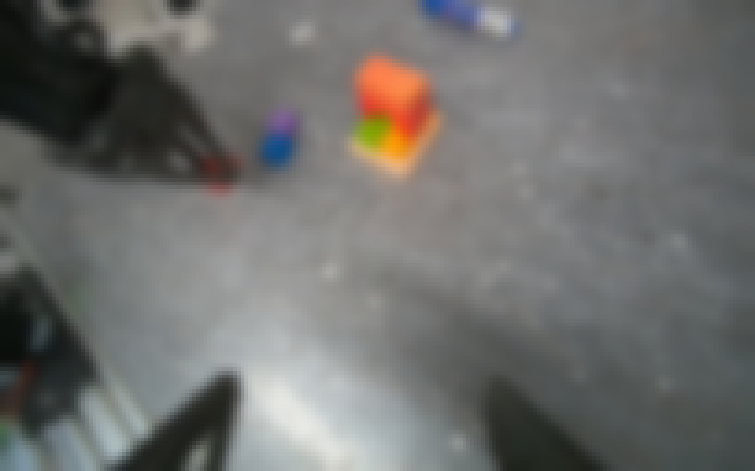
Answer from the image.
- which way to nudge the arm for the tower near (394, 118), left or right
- Confirmed: right.
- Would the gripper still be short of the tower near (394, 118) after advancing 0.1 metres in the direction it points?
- Yes
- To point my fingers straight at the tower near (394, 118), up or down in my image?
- Up in the wrist-cam view.
